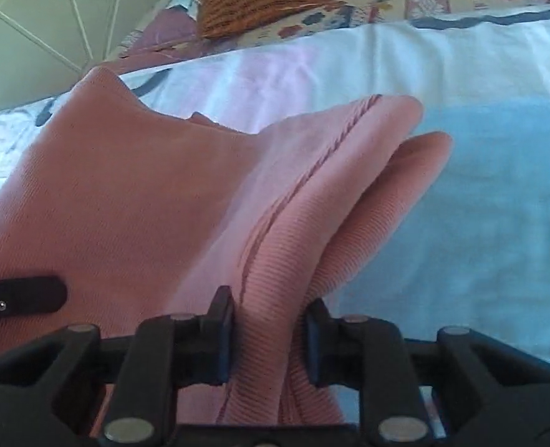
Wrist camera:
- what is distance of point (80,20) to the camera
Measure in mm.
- Approx. 1413 mm
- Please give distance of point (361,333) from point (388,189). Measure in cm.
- Approx. 6.6 cm
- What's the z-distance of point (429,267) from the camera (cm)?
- Approx. 26.0 cm
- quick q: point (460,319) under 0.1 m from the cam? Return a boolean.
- False
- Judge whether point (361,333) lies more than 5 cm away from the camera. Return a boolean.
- True
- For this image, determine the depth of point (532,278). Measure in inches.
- Approx. 8.9 in
